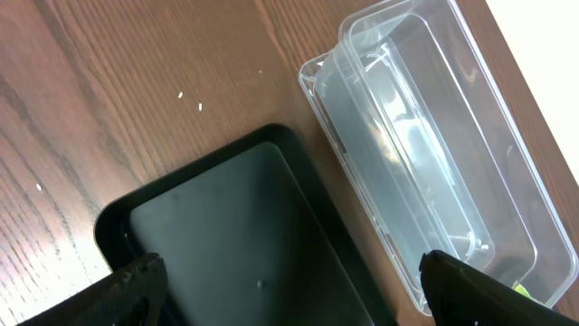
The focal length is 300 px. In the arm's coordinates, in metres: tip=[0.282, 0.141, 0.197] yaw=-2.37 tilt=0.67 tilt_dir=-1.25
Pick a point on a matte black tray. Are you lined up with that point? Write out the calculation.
Matte black tray: pixel (236, 217)
Going straight down, the gripper lands at: (221, 224)
Gap right in the picture ≈ 0.015 m
Gap up in the picture ≈ 0.007 m
Picture right, in the arm's axes = (cos(yaw), sin(yaw)) = (cos(-2.37), sin(-2.37)) = (-0.717, -0.697)
Picture up, in the arm's axes = (-sin(yaw), cos(yaw)) = (0.697, -0.717)
Move = gap right × picture right + gap up × picture up = 0.015 × (-0.717, -0.697) + 0.007 × (0.697, -0.717) = (-0.006, -0.015) m
Target = tip + move = (0.282, 0.141) + (-0.006, -0.015) = (0.276, 0.126) m
Distance to move = √((-0.006)² + (-0.015)²) = 0.016 m
Lined up (within 0.02 m)? 0.016 < 0.02, so yes
